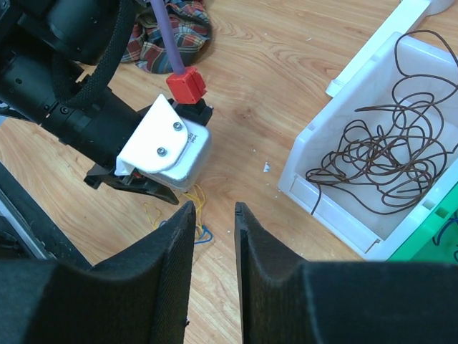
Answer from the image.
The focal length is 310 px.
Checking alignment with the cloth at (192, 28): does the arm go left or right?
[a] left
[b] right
[a]
